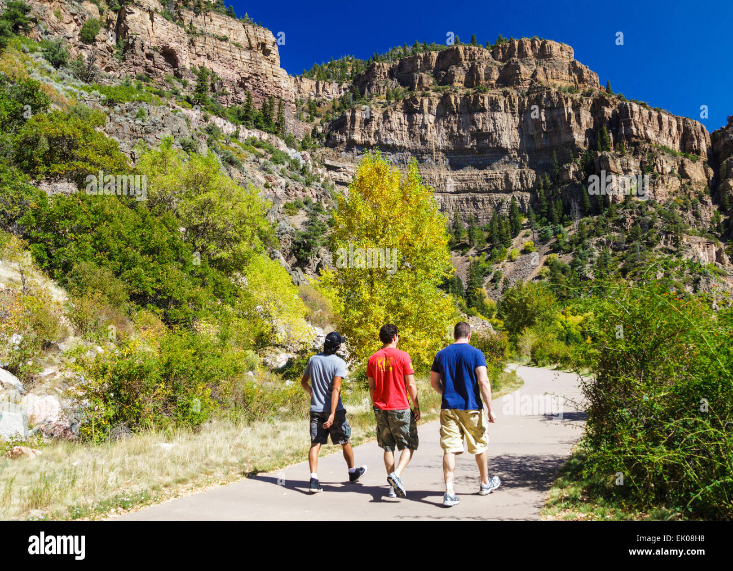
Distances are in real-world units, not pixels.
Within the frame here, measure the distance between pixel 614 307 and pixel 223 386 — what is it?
9.29 metres

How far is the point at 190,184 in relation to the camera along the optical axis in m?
27.4

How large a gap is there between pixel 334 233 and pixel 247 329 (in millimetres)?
9045

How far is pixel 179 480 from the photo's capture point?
5.59 metres

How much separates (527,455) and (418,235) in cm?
839

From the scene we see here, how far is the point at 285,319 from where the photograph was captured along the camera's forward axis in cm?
2525

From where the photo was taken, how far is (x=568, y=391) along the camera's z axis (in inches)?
632

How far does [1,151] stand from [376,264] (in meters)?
24.1

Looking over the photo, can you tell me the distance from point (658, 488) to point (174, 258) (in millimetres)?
22126

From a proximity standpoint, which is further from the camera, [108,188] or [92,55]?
[92,55]

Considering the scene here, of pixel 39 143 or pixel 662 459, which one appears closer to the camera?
pixel 662 459

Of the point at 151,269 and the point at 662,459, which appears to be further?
the point at 151,269

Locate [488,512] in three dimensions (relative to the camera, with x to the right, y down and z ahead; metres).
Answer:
(1.26, 2.33, 4.20)

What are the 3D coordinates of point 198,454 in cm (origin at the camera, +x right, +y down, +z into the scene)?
(-275, 277, 667)

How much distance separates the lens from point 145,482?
5375 mm

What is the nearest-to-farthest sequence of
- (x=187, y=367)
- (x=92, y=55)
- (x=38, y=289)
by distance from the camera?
1. (x=187, y=367)
2. (x=38, y=289)
3. (x=92, y=55)

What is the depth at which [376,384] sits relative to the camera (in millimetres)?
5281

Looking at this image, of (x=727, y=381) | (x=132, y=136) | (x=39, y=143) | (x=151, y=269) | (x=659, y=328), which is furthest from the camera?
(x=132, y=136)

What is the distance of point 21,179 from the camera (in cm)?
2027

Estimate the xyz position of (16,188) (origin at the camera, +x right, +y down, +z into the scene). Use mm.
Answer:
(-16507, -4555, 19188)

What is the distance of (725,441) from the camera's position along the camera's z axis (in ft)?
11.2

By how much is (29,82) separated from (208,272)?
19.9 metres

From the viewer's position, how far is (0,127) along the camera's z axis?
25.1 m
